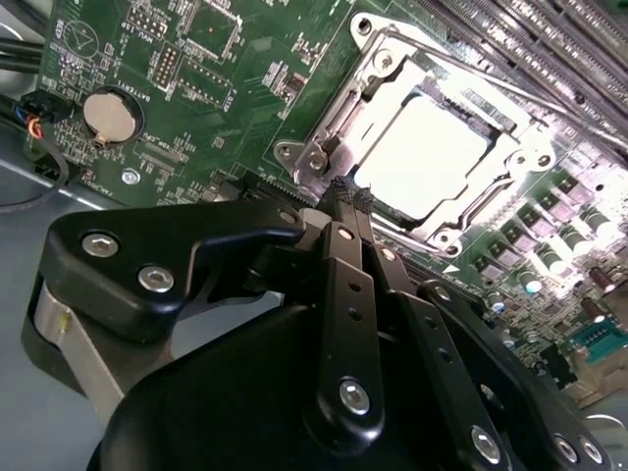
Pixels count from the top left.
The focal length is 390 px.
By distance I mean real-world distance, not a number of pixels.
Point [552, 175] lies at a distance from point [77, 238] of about 17.8 cm.
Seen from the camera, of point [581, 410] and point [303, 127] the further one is point [581, 410].
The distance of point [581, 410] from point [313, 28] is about 23.8 cm.
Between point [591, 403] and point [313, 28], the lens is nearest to point [313, 28].
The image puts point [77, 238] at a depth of 7.1 cm.
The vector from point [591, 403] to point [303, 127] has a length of 21.3 cm.
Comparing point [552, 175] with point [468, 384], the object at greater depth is point [552, 175].
